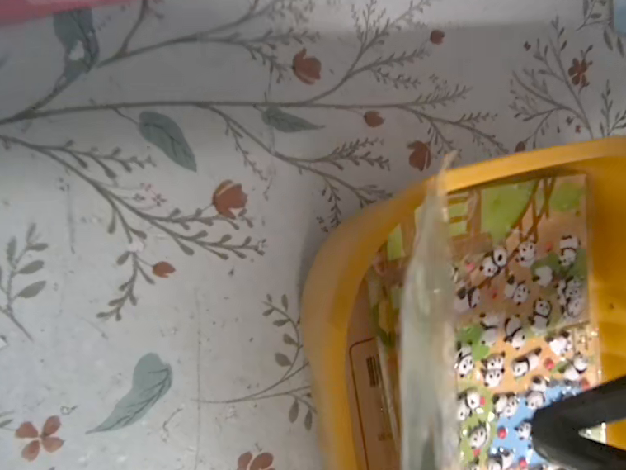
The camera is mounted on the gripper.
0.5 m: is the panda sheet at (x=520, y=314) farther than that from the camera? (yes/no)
no
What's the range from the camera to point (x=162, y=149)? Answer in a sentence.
Point (x=162, y=149) appears at a camera distance of 0.195 m.
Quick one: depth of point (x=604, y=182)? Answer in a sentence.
The scene depth at point (x=604, y=182) is 0.205 m.
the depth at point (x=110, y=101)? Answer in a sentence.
Point (x=110, y=101) appears at a camera distance of 0.190 m.
